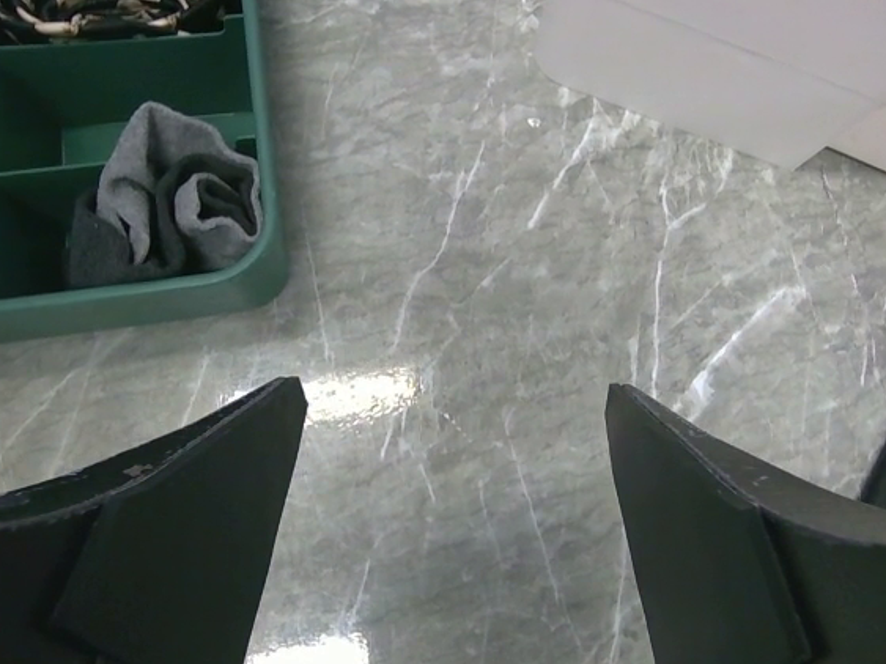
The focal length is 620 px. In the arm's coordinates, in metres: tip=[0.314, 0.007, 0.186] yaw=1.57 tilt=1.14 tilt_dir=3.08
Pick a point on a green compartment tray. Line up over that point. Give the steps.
Green compartment tray: at (55, 104)
Where the gripper would land: (426, 442)
Gap right in the picture ~ -0.192 m
Gap up in the picture ~ 0.160 m
Picture right, in the arm's axes = (cos(yaw), sin(yaw)) = (cos(1.57), sin(1.57)) = (0.001, 1.000)
Picture up, in the arm's axes = (-sin(yaw), cos(yaw)) = (-1.000, 0.001)
Move = gap right * picture right + gap up * picture up = -0.192 * (0.001, 1.000) + 0.160 * (-1.000, 0.001) = (-0.160, -0.192) m
Target = tip + move = (0.314, 0.007) + (-0.160, -0.192) = (0.154, -0.185) m
Distance to move = sqrt((-0.160)**2 + (-0.192)**2) = 0.250 m
Already lined up (within 0.02 m)? 0.250 >= 0.02, so no
